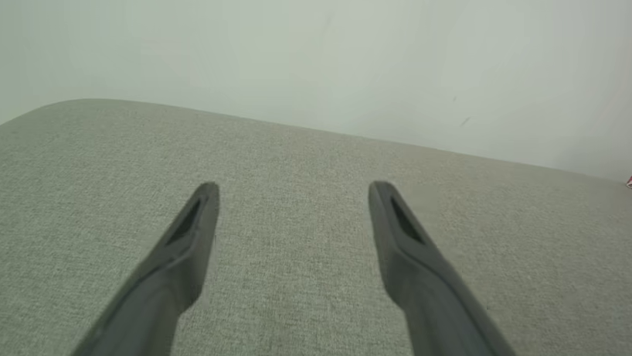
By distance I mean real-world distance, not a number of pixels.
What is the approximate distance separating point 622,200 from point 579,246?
0.590 feet

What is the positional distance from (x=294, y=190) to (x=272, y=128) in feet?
0.491

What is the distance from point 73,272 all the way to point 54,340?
0.142ft

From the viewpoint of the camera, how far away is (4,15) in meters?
0.522

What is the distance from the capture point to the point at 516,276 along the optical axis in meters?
0.272

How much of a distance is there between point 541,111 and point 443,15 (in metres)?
0.243

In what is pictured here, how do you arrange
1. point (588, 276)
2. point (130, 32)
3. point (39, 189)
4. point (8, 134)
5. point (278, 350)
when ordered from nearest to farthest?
1. point (278, 350)
2. point (39, 189)
3. point (588, 276)
4. point (8, 134)
5. point (130, 32)

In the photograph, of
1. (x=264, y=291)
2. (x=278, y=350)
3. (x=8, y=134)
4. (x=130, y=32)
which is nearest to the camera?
(x=278, y=350)

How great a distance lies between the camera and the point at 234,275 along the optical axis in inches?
8.78

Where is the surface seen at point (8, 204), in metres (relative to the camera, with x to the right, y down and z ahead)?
(-0.217, 0.019, 0.241)

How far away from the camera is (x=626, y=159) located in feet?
2.272

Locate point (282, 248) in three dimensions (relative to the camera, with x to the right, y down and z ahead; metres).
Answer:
(-0.023, 0.047, 0.249)

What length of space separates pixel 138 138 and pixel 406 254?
340 millimetres

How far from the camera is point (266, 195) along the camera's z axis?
0.299 m

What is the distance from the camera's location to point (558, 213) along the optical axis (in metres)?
0.371

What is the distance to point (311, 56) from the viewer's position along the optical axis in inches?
23.07

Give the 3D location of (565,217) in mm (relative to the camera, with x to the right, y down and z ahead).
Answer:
(239, 38, 368)

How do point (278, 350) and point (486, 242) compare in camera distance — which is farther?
point (486, 242)

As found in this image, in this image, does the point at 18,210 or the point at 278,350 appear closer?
the point at 278,350

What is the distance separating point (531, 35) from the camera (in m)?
0.590

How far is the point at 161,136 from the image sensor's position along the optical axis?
0.362 m

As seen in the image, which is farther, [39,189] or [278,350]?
[39,189]

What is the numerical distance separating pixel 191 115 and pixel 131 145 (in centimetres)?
11.1
